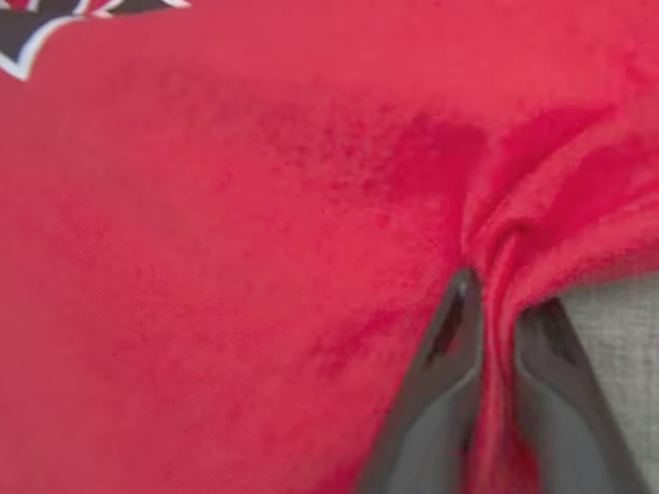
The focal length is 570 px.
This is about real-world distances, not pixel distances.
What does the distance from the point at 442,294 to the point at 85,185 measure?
0.233ft

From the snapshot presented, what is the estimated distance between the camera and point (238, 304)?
0.104m

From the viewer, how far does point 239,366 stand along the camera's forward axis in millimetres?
100

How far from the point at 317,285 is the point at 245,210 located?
20 millimetres

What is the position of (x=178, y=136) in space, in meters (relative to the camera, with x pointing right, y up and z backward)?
(-0.027, 0.020, -0.114)

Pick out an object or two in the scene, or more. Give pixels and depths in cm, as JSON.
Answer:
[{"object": "fabric", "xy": [200, 283], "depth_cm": 10.7}]

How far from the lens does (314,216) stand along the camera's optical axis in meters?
0.104

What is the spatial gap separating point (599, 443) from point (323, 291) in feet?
0.172

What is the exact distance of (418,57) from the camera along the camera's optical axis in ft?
0.344

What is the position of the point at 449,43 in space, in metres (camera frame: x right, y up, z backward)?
(0.022, 0.038, -0.105)

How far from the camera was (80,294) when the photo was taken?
113 mm

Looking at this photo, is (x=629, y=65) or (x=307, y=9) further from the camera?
(x=307, y=9)

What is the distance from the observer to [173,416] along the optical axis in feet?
0.329

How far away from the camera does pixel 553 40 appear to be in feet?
0.326

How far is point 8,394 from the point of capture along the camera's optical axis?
11.0cm

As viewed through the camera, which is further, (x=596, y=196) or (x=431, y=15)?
(x=431, y=15)

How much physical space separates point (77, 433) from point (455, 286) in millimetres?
65

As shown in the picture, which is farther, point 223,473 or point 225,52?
point 225,52
